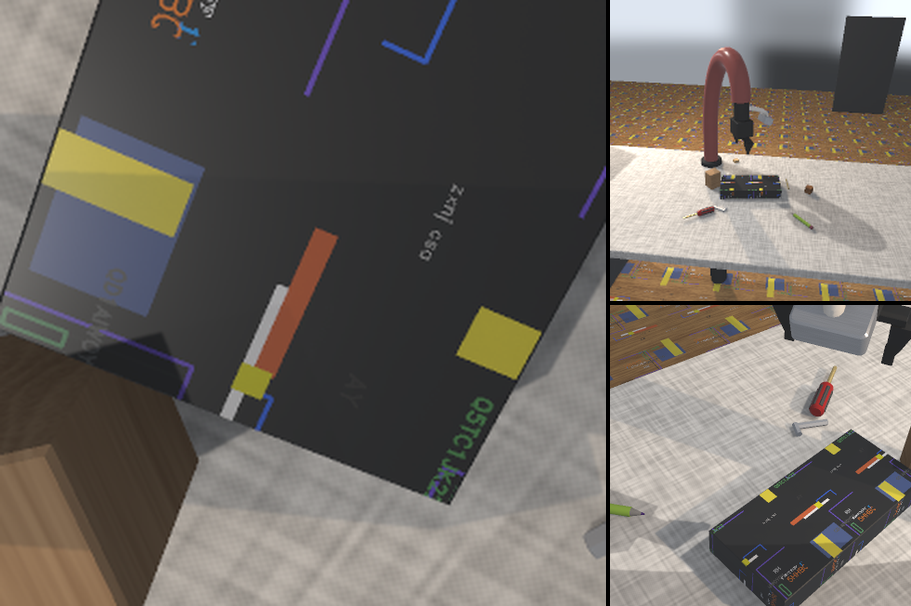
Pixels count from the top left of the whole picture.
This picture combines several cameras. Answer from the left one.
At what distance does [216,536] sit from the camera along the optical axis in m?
0.33

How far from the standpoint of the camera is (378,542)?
32.2cm

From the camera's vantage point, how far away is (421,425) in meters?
0.26

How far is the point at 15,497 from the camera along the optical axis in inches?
9.83

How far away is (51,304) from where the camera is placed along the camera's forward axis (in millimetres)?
262

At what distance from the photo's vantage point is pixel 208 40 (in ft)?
0.77

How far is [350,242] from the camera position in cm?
24.7

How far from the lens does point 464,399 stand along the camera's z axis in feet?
0.85
